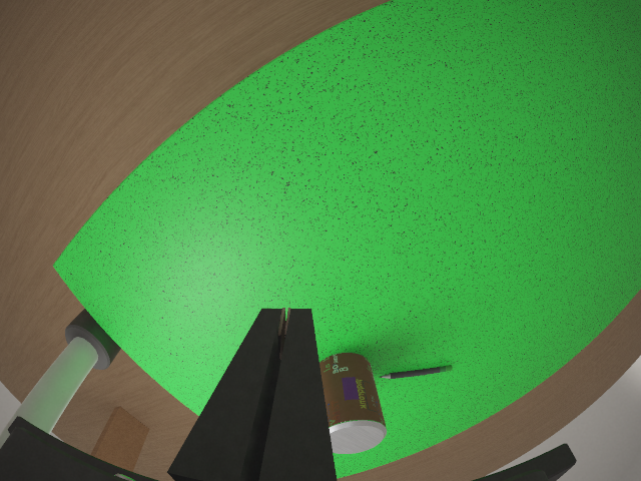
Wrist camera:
Q: How far off is pixel (111, 406) from whoever took this picture in cm?
A: 162.1 centimeters.
Q: distance camera the can @ (352, 403)
Answer in cm.
A: 26.1 centimeters.
Q: How far is it from pixel (209, 9) over to the pen @ (418, 372) in cm?
A: 129.5 centimeters.
